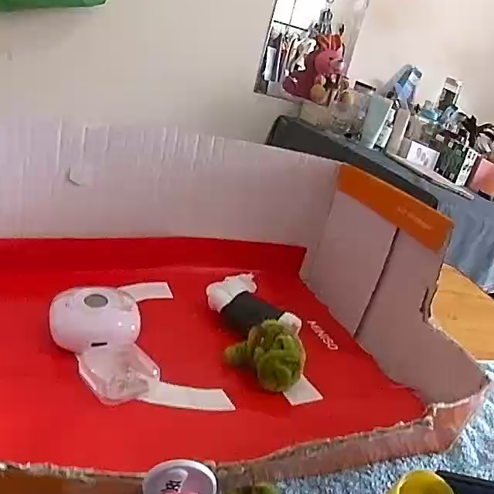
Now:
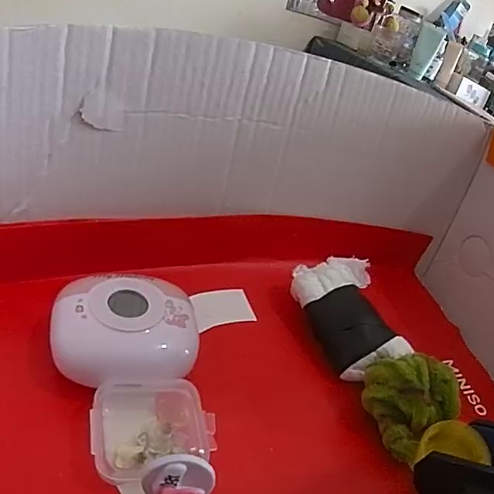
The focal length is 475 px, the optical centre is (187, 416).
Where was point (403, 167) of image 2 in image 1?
[274, 200]
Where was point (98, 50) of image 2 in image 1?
[78, 136]
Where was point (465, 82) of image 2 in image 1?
[414, 146]
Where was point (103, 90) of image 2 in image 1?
[81, 160]
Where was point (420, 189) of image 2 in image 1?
[291, 214]
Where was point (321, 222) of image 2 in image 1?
[221, 240]
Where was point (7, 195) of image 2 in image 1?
[26, 220]
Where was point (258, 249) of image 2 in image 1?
[179, 259]
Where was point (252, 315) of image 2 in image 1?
[171, 294]
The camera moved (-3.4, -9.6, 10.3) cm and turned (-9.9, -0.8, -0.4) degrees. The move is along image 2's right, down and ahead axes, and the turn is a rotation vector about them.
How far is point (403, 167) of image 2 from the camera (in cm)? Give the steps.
Match in image 1: (274, 200)
Lens distortion: too large to triangulate
Depth by eye ≈ 19.3 cm
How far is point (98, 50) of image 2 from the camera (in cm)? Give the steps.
Match in image 1: (78, 136)
Lens distortion: too large to triangulate
Depth by eye ≈ 12.6 cm
